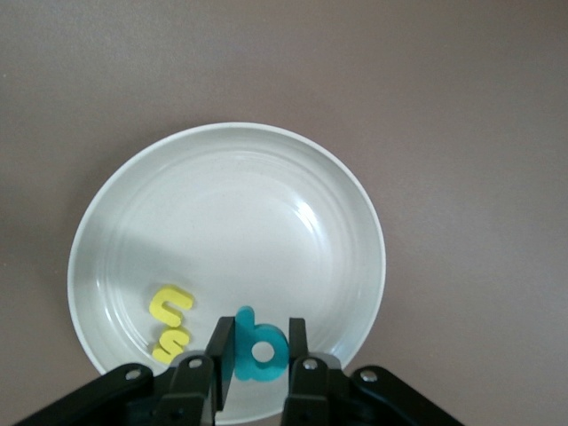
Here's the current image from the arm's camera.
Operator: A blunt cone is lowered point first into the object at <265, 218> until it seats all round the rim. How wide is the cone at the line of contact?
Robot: 7.2in
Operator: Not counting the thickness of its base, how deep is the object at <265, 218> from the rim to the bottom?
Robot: 0.9in
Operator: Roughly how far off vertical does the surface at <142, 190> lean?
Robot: 56 deg
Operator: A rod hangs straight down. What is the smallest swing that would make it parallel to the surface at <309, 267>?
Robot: 88 deg
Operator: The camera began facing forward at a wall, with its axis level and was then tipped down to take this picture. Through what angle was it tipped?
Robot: 74 deg
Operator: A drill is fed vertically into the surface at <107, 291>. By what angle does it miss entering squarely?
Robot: 30 deg
